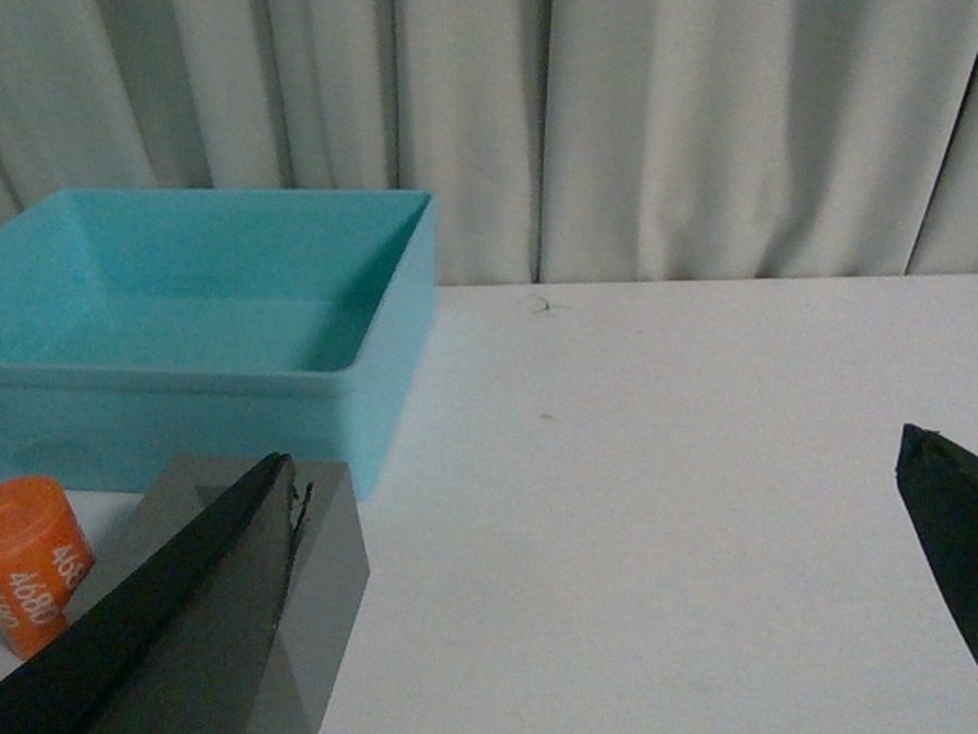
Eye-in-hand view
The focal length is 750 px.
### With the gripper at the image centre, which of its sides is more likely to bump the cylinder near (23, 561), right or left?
left

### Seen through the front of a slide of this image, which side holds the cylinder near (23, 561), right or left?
left

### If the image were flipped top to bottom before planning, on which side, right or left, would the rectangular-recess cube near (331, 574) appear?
left

